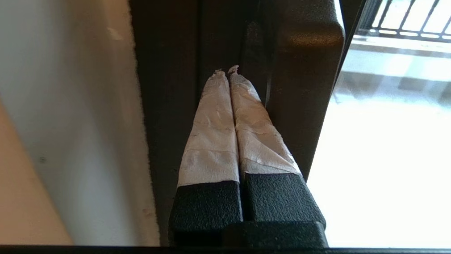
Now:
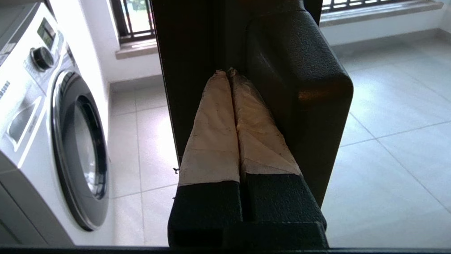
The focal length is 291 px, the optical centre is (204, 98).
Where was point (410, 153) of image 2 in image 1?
out of view
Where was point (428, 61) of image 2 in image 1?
out of view
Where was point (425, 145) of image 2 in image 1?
out of view
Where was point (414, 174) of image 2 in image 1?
out of view
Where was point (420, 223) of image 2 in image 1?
out of view
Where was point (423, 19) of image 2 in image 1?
out of view
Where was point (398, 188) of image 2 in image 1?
out of view
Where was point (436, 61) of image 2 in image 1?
out of view
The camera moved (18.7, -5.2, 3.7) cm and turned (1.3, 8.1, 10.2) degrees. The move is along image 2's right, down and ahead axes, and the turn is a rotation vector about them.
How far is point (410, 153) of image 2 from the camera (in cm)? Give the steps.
Match in image 1: out of view, so can't triangulate
Depth by eye ≈ 136.3 cm
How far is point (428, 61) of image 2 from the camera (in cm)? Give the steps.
Match in image 1: out of view, so can't triangulate
Depth by eye ≈ 193.3 cm
